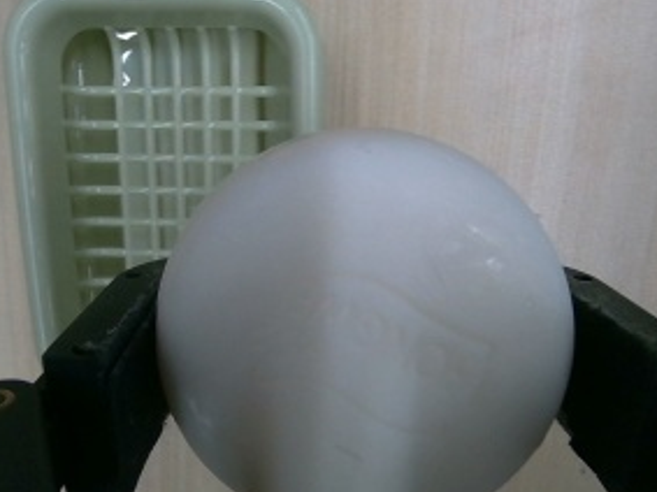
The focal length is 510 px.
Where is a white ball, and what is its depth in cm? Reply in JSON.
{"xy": [365, 326], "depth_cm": 6.8}
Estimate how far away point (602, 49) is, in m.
0.15
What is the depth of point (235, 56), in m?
0.14
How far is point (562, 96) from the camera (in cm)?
15.9
